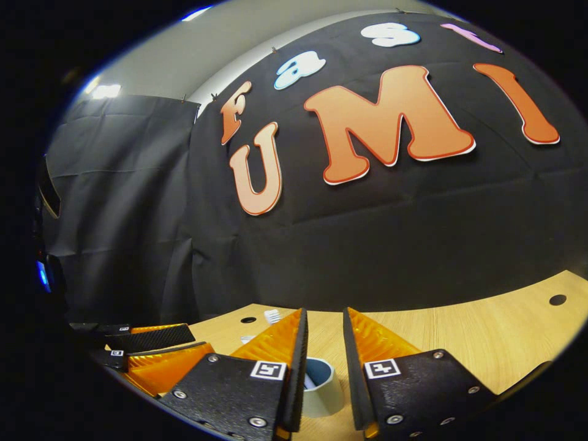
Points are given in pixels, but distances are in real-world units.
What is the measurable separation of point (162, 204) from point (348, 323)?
38.88 inches

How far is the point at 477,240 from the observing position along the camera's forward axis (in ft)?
0.834

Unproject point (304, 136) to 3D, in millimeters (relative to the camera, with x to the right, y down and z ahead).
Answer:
(20, -253, 478)

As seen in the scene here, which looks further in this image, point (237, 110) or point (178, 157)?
point (178, 157)

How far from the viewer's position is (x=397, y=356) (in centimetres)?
6.5

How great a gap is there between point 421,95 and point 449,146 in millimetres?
146

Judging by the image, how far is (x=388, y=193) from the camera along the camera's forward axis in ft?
1.203

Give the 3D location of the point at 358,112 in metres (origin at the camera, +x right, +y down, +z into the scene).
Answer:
(0.136, -0.283, 0.367)

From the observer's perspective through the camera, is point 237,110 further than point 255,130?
Yes

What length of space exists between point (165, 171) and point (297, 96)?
0.750 m

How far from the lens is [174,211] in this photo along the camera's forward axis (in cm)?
84.0

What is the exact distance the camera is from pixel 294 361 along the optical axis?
7.7cm

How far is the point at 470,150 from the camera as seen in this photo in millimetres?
231

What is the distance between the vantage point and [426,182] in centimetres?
31.0

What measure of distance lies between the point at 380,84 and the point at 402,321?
24.69 inches

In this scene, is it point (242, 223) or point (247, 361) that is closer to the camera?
point (247, 361)

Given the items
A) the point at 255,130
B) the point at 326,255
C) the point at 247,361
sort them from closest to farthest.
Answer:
the point at 247,361 < the point at 326,255 < the point at 255,130

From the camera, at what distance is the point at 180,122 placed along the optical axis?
0.847 m

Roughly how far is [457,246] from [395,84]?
1.407 ft

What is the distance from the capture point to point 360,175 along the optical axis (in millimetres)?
397

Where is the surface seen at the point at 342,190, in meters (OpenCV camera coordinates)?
(0.108, -0.079, 0.434)

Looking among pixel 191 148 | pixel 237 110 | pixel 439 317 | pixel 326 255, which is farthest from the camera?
pixel 191 148

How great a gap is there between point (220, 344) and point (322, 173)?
1.880 feet
